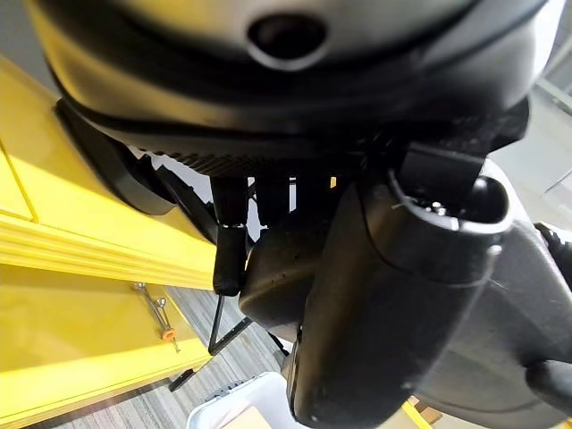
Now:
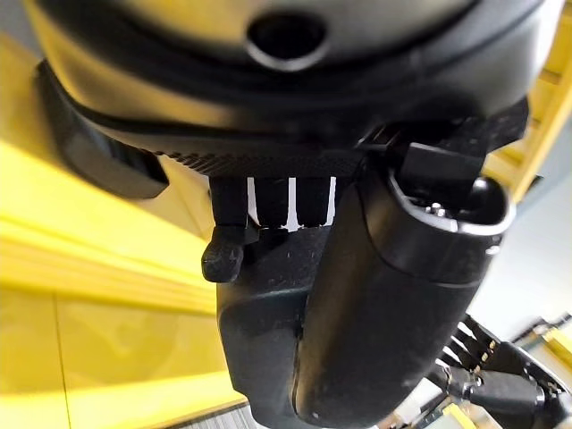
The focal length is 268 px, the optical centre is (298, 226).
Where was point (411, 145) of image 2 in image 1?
on the gripper
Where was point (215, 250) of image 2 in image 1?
moved
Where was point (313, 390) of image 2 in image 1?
on the gripper
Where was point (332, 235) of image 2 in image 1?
on the gripper
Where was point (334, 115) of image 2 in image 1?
on the gripper
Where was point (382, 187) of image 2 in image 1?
on the gripper
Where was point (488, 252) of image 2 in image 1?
on the gripper
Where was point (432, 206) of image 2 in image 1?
on the gripper
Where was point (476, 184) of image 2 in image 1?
on the gripper
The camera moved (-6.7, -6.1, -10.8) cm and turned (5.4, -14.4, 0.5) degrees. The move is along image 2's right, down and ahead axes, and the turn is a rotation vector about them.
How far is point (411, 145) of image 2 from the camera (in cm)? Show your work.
Same point in image 1: it moves with the camera, so can't triangulate
Depth by eye ≈ 5.5 cm
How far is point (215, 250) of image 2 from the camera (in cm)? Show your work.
Same point in image 1: it moved, so can't triangulate
Depth by eye ≈ 12.0 cm
